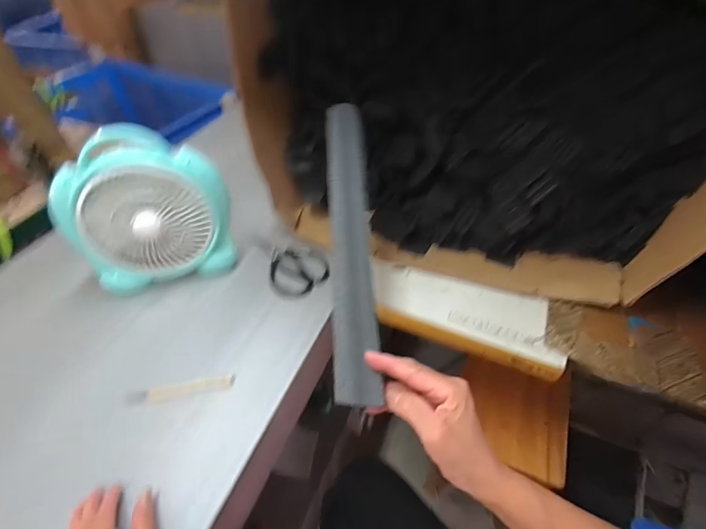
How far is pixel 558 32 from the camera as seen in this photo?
48.7cm

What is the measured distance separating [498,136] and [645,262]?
288mm

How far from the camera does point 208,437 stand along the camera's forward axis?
48.8 cm

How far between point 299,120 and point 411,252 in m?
0.31

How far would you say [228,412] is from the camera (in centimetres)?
51.2

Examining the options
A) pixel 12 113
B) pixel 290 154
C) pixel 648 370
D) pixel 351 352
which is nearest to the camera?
pixel 351 352

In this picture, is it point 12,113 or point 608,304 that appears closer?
point 608,304

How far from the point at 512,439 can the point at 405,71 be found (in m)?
0.73

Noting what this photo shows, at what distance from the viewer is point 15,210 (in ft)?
2.56

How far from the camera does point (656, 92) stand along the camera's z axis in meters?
0.47

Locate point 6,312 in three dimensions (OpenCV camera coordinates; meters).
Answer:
(-0.544, 0.075, 0.599)

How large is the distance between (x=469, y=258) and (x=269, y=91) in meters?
0.44

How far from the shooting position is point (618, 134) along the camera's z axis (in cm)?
50.3

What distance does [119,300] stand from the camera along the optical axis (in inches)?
25.14

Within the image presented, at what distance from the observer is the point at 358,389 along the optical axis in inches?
14.30

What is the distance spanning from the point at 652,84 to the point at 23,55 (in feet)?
8.47

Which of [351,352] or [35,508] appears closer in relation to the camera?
[351,352]

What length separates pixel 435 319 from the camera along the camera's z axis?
0.60m

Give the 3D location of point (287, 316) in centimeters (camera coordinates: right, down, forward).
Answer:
(-10.5, 8.4, 61.2)

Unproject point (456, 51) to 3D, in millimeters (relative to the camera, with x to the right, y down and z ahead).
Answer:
(146, -301, 539)

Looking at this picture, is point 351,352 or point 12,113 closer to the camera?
point 351,352

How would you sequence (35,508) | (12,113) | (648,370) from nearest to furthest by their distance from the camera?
(35,508), (648,370), (12,113)

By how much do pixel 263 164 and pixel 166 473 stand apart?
1.538 feet
